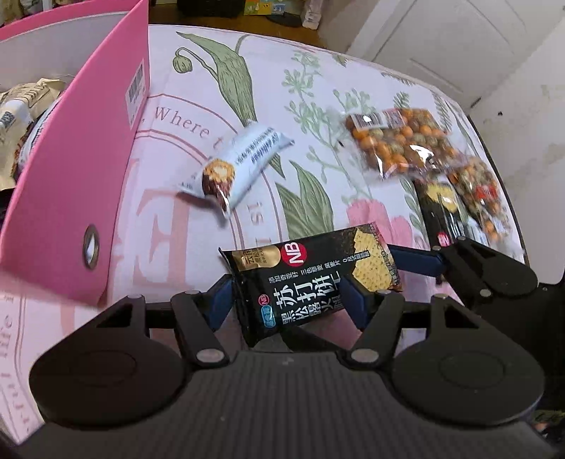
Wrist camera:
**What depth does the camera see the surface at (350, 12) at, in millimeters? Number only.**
982

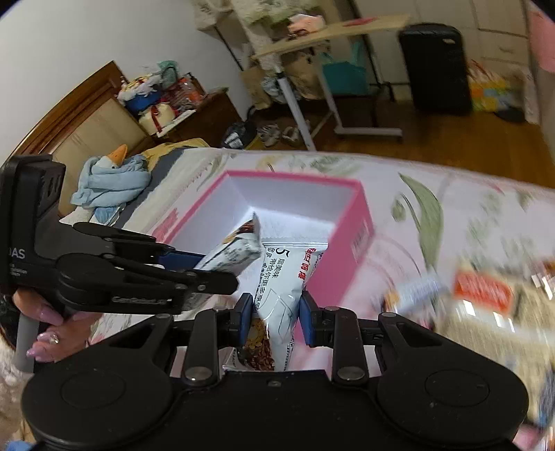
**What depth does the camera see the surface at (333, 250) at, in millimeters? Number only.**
290

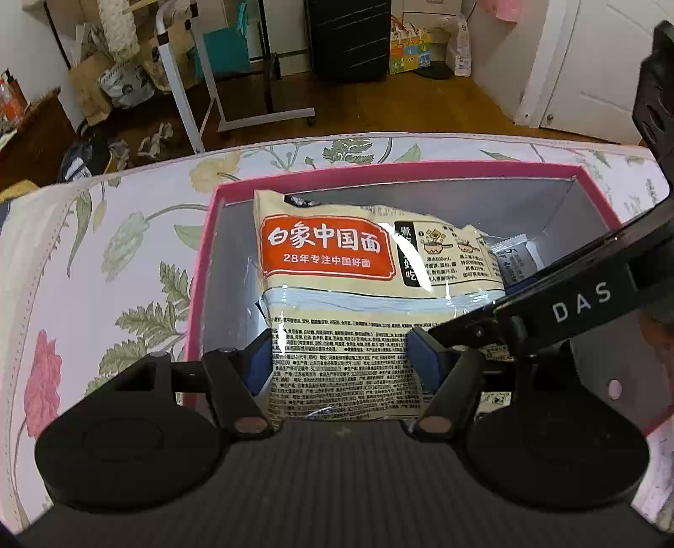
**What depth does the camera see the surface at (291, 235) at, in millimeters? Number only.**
153

